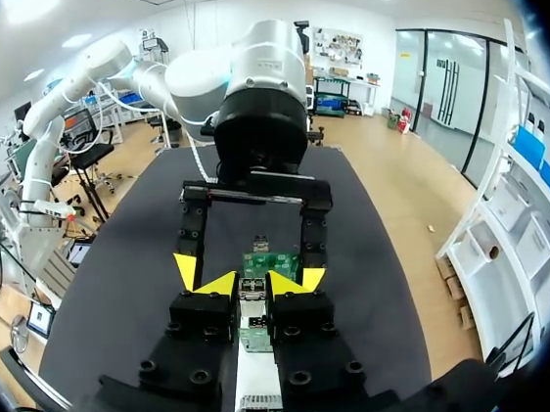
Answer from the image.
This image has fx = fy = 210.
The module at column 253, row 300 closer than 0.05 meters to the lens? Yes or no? no
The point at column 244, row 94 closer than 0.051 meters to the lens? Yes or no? no
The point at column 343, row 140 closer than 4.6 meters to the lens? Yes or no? yes
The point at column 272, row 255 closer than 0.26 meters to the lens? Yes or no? yes
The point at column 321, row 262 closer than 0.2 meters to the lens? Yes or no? yes
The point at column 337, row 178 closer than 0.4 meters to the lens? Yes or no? no
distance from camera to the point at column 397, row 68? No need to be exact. around 3.09 meters
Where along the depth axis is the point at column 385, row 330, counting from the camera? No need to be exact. around 0.25 meters
